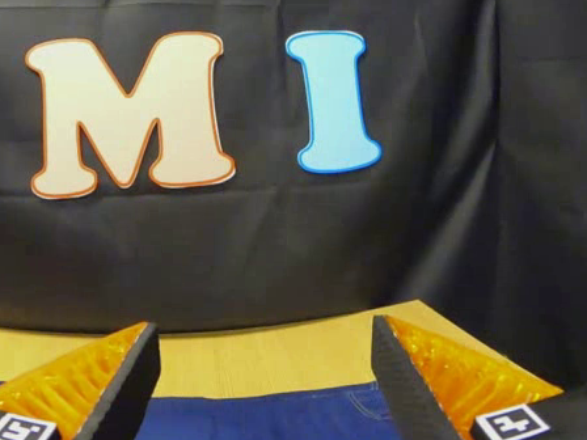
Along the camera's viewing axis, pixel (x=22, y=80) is 21.0 inches out.
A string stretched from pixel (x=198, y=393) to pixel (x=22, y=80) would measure 24.6 inches.
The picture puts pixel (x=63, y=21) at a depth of 20.9 inches.
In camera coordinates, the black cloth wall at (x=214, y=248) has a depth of 28.9 inches.
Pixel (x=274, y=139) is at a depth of 28.2 inches.
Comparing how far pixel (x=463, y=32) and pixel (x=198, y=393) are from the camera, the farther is pixel (x=463, y=32).
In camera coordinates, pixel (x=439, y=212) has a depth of 36.4 inches.
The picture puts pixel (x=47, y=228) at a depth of 24.3 inches.
